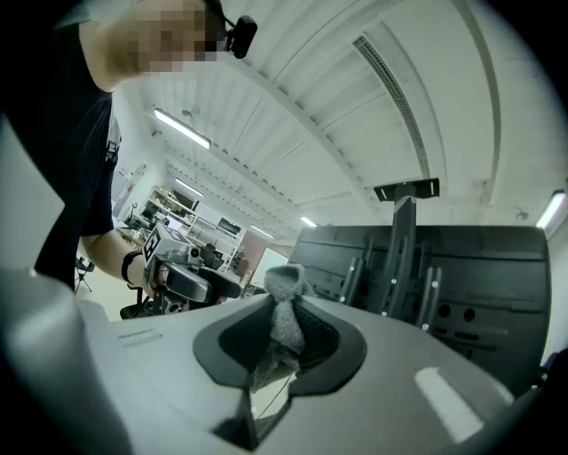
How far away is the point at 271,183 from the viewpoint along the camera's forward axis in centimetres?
289.5

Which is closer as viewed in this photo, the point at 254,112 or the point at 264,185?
the point at 254,112

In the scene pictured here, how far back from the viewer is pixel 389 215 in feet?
6.745

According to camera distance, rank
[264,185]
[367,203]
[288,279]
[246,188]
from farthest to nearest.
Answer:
[246,188] → [264,185] → [367,203] → [288,279]

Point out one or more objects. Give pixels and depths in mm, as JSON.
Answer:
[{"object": "grey cloth", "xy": [281, 315], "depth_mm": 87}]

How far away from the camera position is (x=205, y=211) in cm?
493.7

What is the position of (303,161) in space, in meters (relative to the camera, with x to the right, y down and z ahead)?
(0.286, -1.027, 1.928)

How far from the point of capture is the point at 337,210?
270.0cm

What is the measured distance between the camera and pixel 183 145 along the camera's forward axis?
263.1 cm

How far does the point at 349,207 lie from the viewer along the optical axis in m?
2.425

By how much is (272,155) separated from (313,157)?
70.9cm

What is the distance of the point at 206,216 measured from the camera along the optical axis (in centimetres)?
495.3

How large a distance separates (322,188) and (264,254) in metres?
1.813

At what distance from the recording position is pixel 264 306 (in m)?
0.084

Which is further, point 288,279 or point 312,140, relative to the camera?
point 312,140

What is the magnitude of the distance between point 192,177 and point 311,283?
18.459ft

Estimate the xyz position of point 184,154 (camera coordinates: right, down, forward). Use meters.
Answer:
(-2.867, -2.112, 3.019)

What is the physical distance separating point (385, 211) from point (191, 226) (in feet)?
19.142
